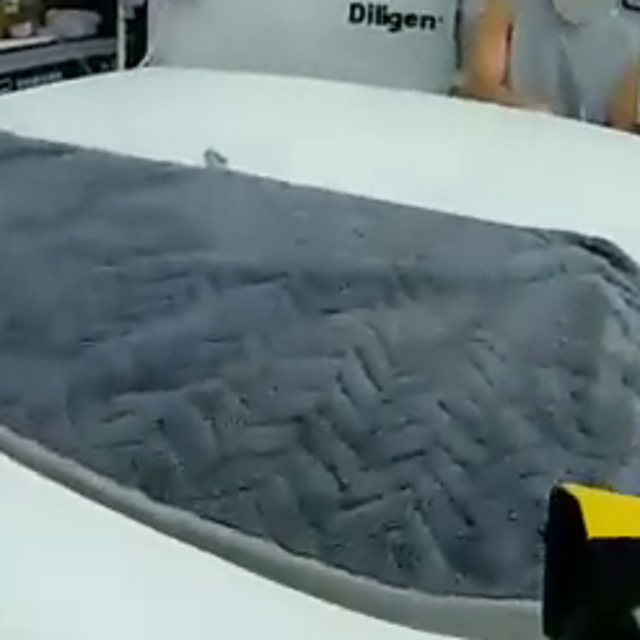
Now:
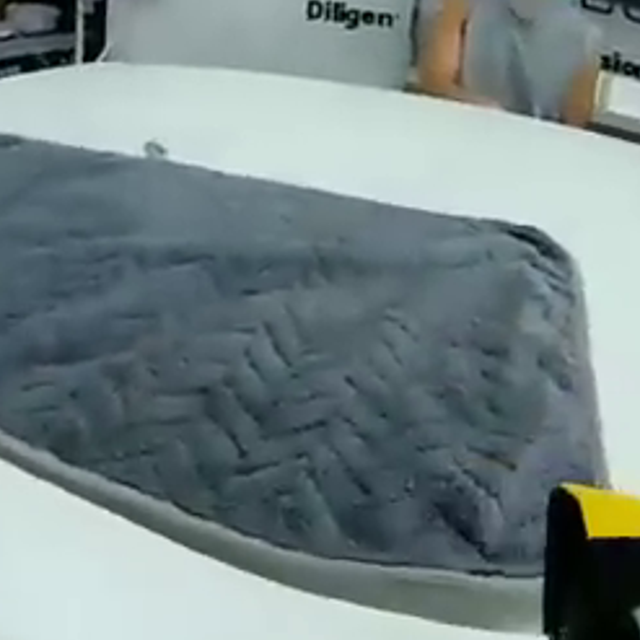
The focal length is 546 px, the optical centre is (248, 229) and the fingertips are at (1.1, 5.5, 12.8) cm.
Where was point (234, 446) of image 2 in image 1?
[333, 479]
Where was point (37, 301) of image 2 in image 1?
[110, 325]
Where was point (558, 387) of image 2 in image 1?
out of view
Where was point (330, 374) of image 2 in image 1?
[423, 399]
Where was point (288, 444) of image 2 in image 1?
[390, 475]
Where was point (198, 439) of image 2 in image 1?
[295, 472]
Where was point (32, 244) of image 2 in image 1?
[99, 263]
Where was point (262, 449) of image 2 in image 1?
[363, 481]
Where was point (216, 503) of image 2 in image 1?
[321, 542]
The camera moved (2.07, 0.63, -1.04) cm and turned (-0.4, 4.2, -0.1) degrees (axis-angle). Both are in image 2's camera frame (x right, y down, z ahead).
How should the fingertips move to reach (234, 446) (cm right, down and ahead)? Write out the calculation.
Same point in image 1: (333, 479)
Lens distortion: too large to triangulate
Depth ≈ 17.6 cm
Right of the camera ≈ -0.5 cm
Down from the camera ≈ 7.4 cm
Offset = (right, down, depth) − fingertips = (-0.5, 7.4, 17.6) − (1.1, 5.5, 12.8) = (-1.6, 1.9, 4.8) cm
Is that point where the fingertips would close? no
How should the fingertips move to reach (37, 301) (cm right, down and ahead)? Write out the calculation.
Same point in image 1: (110, 325)
Lens distortion: too large to triangulate
Depth ≈ 25.4 cm
Right of the camera ≈ -10.4 cm
Down from the camera ≈ 3.6 cm
Offset = (right, down, depth) − fingertips = (-10.4, 3.6, 25.4) − (1.1, 5.5, 12.8) = (-11.5, -1.9, 12.6) cm
Is that point where the fingertips would close? no
